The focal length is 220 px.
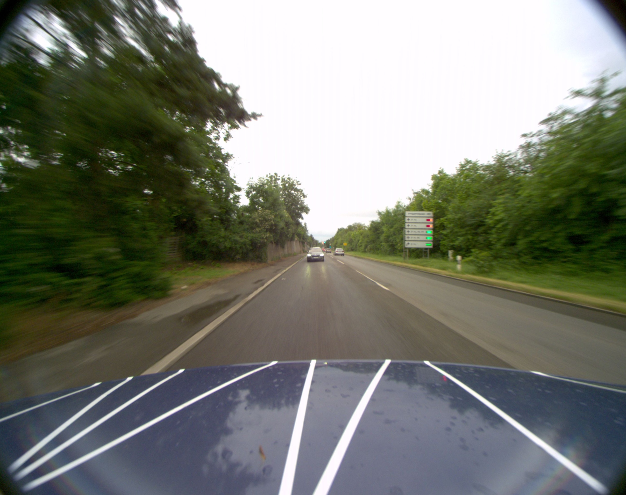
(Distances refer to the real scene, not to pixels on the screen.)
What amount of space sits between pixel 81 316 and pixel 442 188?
23.3 meters

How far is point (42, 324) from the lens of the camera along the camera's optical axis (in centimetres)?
361

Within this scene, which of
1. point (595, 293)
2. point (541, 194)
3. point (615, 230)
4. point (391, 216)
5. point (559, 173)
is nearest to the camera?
point (595, 293)

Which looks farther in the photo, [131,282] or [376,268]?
[376,268]

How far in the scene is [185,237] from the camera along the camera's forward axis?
14609mm

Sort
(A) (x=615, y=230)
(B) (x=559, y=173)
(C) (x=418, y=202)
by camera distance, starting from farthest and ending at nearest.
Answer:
(C) (x=418, y=202) → (B) (x=559, y=173) → (A) (x=615, y=230)

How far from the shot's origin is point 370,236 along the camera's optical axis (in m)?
41.3

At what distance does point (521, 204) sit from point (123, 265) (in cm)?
1631

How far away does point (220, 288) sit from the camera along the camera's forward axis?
809 cm

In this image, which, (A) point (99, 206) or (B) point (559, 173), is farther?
(B) point (559, 173)

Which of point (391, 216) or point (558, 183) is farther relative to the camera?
point (391, 216)

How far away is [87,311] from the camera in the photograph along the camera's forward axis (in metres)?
4.27

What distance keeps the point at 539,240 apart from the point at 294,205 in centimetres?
2735

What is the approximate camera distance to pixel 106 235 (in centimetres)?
553

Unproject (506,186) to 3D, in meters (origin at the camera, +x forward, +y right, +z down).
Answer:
(14.68, 12.82, -4.21)

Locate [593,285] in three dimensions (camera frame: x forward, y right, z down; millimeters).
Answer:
(8073, 10242, 1283)

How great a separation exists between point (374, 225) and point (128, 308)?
3657 centimetres

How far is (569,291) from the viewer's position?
285 inches

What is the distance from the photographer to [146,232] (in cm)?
1056

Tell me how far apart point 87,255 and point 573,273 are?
15897 millimetres

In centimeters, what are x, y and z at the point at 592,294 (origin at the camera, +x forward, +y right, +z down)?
(681, 860, 138)

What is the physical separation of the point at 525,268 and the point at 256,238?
51.9ft

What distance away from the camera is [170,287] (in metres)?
6.57
